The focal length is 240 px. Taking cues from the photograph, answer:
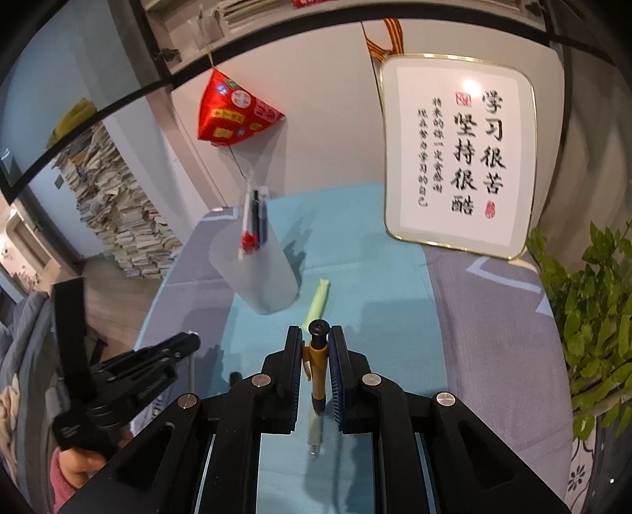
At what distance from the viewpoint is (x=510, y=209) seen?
20.8 centimetres

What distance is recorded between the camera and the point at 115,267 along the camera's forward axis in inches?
63.94

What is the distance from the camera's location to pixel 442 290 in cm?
24.1

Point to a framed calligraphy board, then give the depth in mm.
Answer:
(458, 154), 218 mm

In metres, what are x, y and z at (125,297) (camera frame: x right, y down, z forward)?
(-1.291, 0.188, 1.295)

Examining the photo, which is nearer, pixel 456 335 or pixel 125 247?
pixel 456 335

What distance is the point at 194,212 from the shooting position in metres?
0.71

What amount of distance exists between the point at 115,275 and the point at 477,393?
2278 millimetres

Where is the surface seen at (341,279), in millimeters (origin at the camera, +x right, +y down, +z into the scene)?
(32, 12, 290)

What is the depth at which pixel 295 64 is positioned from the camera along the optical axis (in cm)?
39.0

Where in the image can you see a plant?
(593, 301)

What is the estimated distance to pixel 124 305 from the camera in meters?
1.25

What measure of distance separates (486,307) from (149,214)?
1.16 m

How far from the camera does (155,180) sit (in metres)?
0.61

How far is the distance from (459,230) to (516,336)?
0.14m

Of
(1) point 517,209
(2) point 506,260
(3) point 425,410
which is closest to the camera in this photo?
(3) point 425,410

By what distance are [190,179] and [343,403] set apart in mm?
720

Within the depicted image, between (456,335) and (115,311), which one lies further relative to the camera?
(115,311)

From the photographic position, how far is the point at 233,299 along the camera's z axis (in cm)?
31.6
